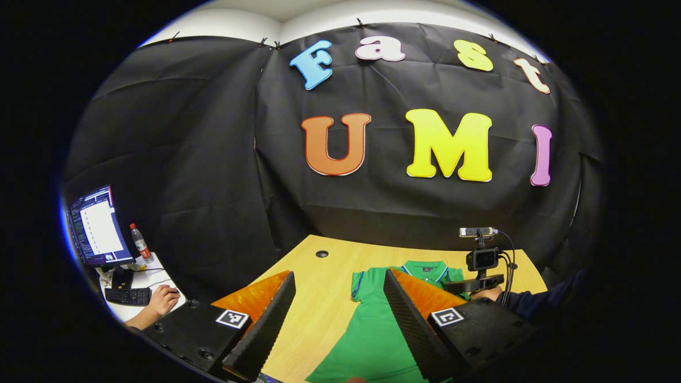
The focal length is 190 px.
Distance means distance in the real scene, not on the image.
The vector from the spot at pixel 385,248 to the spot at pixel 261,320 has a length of 71.6 cm.
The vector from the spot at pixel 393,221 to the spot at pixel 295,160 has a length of 49.5 cm.
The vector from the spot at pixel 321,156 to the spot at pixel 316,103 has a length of 25.9 cm.
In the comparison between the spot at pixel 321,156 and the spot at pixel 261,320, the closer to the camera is the spot at pixel 261,320.
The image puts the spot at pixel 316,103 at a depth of 67.6 cm.
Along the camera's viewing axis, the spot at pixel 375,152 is 64.4 cm out.
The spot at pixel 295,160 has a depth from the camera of 75.6 cm.
